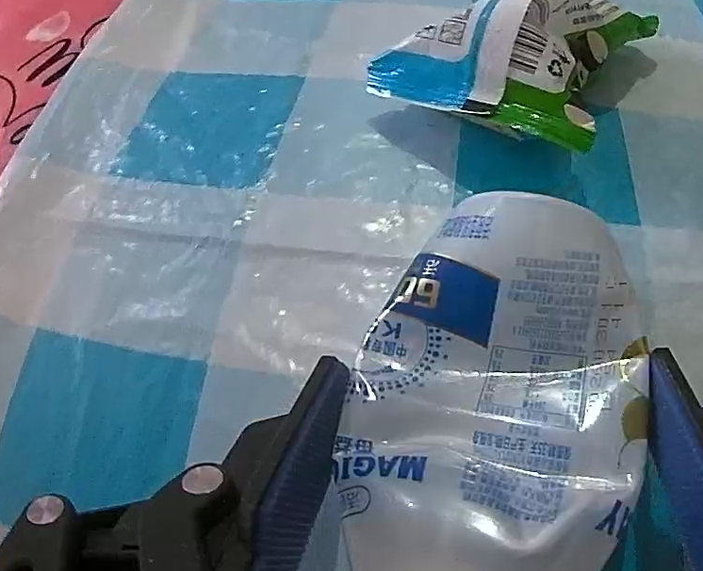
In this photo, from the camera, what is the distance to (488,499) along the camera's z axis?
95 millimetres

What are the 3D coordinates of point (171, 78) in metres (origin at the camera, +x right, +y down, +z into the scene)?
(-0.072, -0.076, 0.206)

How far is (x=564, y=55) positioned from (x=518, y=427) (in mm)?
111

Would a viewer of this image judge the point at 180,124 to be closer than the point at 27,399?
No

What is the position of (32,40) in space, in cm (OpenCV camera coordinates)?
(-31.9, -21.2, 45.7)

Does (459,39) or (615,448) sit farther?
(459,39)

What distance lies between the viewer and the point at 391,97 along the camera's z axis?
0.173 metres

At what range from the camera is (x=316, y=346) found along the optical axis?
0.469 feet

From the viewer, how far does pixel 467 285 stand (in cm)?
11.4

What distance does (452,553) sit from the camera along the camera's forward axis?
0.300 feet

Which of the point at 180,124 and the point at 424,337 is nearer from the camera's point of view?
the point at 424,337

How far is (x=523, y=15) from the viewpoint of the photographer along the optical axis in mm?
149

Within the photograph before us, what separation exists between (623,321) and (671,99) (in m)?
0.125

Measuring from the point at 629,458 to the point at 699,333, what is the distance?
60 millimetres

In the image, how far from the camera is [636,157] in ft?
0.556

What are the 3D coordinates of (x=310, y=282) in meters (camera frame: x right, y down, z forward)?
(-0.011, -0.001, 0.153)

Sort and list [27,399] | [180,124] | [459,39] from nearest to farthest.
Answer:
[27,399]
[459,39]
[180,124]

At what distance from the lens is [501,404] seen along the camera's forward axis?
106 mm

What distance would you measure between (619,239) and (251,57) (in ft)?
0.492

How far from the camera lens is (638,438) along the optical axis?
0.097 meters

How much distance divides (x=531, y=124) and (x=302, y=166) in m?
0.070

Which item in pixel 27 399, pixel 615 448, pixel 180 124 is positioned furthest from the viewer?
pixel 180 124
